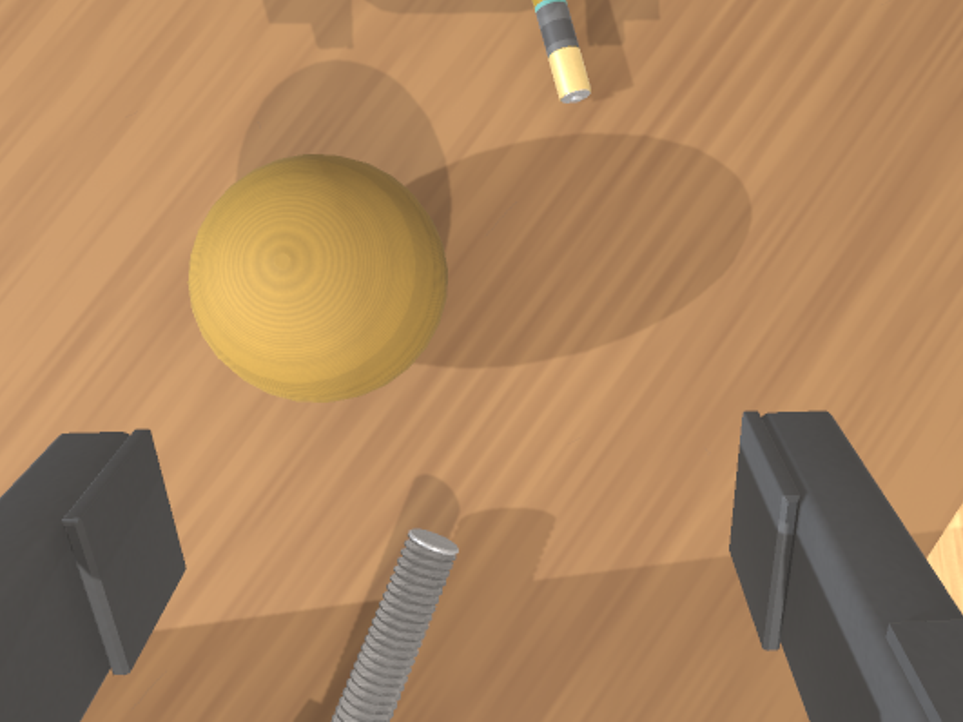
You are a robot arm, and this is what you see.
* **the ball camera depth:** 18.0 centimetres
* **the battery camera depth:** 24.4 centimetres
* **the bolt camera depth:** 21.5 centimetres
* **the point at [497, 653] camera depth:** 23.4 centimetres
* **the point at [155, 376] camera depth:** 24.2 centimetres
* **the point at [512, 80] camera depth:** 25.3 centimetres
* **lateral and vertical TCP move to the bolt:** left 2.8 centimetres; down 11.1 centimetres
